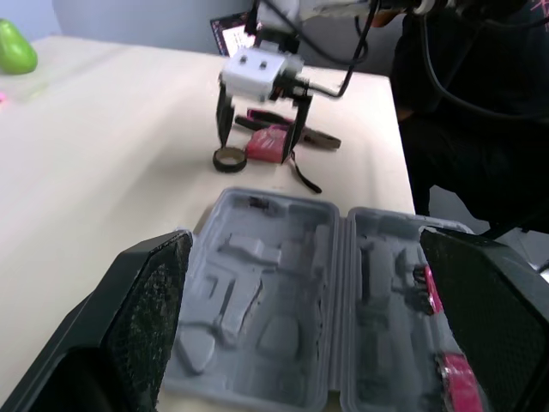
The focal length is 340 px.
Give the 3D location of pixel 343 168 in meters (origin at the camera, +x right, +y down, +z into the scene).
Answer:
(0.081, -0.048, 0.408)

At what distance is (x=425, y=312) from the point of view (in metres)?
0.25

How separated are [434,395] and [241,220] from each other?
0.657ft

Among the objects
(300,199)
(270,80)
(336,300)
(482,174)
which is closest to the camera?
(336,300)

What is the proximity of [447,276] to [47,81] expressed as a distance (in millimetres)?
698

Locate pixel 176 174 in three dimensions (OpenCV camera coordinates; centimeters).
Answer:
(-11.3, -3.8, 37.9)

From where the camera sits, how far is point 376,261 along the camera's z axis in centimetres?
27.7

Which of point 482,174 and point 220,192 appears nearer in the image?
point 220,192

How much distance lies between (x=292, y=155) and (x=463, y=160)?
599 mm

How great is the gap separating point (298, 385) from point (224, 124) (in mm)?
276

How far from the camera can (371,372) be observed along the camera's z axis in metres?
0.21

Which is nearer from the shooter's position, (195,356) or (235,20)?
(195,356)

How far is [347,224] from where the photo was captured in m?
0.30

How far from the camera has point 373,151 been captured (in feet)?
1.46

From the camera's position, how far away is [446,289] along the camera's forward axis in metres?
0.09

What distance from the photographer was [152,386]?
2.73 inches

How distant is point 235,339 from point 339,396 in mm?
74

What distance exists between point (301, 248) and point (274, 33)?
200 mm

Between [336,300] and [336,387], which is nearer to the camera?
[336,387]

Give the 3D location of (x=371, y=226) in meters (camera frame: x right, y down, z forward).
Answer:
(0.089, 0.017, 0.315)

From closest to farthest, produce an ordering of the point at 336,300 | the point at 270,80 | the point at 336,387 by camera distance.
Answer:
1. the point at 336,387
2. the point at 336,300
3. the point at 270,80

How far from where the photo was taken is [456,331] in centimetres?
8.3

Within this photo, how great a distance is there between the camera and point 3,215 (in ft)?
1.04
